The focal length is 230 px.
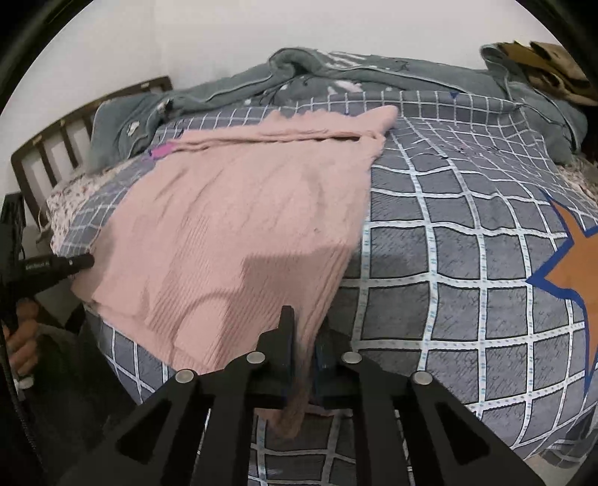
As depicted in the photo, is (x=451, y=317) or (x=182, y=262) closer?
(x=451, y=317)

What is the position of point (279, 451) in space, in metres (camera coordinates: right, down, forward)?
(-0.013, 0.107, 0.092)

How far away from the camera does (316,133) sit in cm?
28.3

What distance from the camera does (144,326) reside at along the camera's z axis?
0.132 meters

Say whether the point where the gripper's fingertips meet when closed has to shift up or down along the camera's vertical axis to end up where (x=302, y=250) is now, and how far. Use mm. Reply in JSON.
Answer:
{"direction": "up", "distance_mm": 39}

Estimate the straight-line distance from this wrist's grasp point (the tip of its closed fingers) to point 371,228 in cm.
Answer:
7.1

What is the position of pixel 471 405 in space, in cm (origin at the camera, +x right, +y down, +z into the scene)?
(9.0, 8.0, 7.8)

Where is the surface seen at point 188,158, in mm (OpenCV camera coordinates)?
(-174, -145, 295)

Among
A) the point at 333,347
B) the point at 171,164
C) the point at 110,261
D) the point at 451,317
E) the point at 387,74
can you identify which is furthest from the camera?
the point at 387,74

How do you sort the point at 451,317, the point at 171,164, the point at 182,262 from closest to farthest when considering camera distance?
the point at 451,317 < the point at 182,262 < the point at 171,164

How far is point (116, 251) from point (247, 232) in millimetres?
174

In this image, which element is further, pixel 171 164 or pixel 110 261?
pixel 171 164

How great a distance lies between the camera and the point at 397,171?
185 millimetres

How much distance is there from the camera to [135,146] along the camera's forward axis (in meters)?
0.587

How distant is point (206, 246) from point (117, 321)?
10.6cm

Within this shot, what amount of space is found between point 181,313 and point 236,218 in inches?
3.21

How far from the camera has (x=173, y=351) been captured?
0.394 ft

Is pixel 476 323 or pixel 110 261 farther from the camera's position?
pixel 110 261

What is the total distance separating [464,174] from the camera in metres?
0.164

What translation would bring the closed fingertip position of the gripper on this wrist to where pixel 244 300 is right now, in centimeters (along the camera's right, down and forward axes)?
(-3.6, -1.0, 0.0)

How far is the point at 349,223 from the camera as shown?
0.143m

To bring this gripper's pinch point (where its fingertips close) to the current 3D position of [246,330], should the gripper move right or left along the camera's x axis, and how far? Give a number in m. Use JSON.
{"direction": "left", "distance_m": 0.032}

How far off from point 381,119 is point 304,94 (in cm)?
30.3

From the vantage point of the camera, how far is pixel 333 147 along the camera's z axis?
245 millimetres

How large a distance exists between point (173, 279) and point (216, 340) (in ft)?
0.208

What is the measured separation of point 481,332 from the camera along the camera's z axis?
98 mm

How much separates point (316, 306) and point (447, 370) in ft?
0.264
